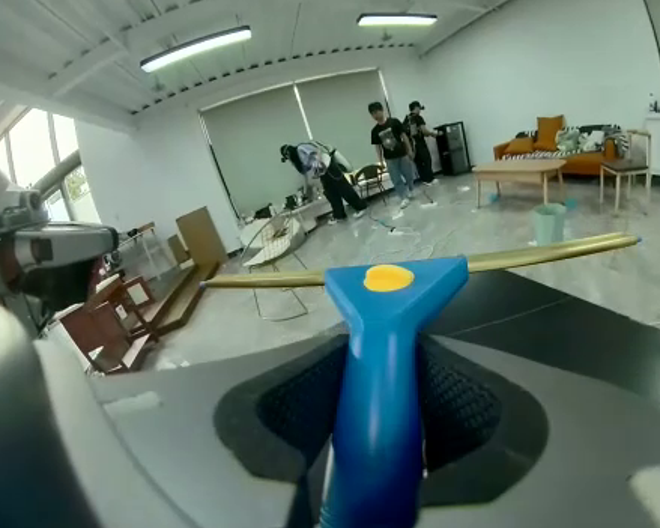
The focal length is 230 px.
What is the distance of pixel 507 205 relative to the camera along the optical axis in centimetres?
188.2

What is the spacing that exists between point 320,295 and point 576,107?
3831 mm

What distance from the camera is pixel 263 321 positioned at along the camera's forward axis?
1.893m

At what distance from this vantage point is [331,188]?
3.293 meters

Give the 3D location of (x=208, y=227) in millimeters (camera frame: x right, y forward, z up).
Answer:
(-2083, 3778, 553)

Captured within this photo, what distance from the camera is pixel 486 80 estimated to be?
7.826 feet

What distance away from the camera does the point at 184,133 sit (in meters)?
3.361

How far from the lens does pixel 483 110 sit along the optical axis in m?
2.758

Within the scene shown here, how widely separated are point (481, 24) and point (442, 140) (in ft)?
7.327

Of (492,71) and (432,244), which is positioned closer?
(432,244)

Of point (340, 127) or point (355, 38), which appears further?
point (340, 127)

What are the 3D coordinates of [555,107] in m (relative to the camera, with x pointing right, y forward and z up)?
(2.942, 1.627, 2.050)

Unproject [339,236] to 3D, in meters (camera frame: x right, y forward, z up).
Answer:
(0.112, 2.986, 0.352)

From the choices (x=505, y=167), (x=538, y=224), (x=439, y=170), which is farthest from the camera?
(x=439, y=170)

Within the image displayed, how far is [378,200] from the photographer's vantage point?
3.919m

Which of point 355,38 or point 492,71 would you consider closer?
point 492,71

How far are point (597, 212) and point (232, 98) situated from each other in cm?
523.6

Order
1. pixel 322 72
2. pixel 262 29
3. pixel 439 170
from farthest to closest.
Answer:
1. pixel 439 170
2. pixel 322 72
3. pixel 262 29

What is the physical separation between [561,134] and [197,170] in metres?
5.563

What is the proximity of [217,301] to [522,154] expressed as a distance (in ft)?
14.103

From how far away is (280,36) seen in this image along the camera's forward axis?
90.84 inches

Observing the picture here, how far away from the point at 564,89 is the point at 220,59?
15.856 ft

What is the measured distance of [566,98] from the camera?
4.672ft
